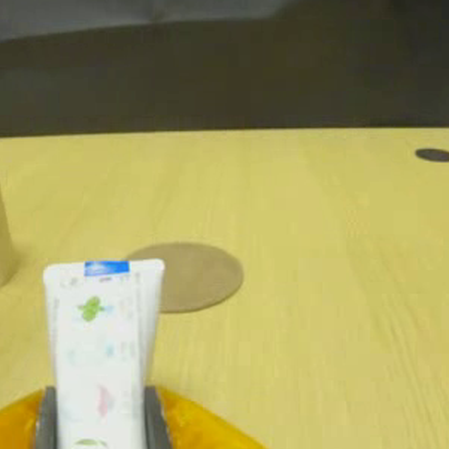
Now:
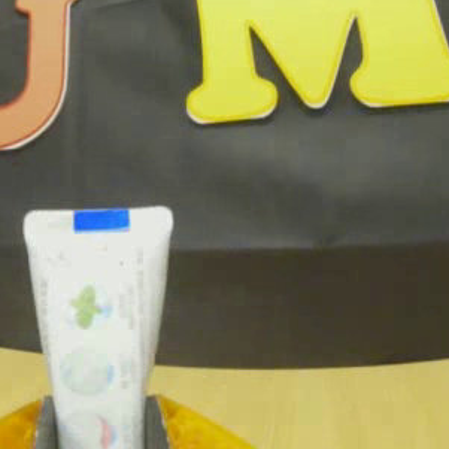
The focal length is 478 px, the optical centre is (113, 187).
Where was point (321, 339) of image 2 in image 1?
[160, 99]
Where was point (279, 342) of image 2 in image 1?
[128, 103]
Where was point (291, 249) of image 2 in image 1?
[128, 29]
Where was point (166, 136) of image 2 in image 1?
out of view
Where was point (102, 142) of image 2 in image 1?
out of view
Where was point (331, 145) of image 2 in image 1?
out of view
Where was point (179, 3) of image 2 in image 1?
out of view
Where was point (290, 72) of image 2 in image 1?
out of view
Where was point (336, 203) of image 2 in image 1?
out of view
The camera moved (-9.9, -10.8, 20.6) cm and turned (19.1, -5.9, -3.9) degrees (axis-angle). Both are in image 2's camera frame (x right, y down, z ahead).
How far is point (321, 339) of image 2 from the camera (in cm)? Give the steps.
Match in image 1: (160, 99)
Lens distortion: too large to triangulate
Depth ≈ 50.0 cm
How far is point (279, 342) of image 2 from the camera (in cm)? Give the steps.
Match in image 1: (128, 103)
Lens distortion: too large to triangulate
Depth ≈ 52.1 cm
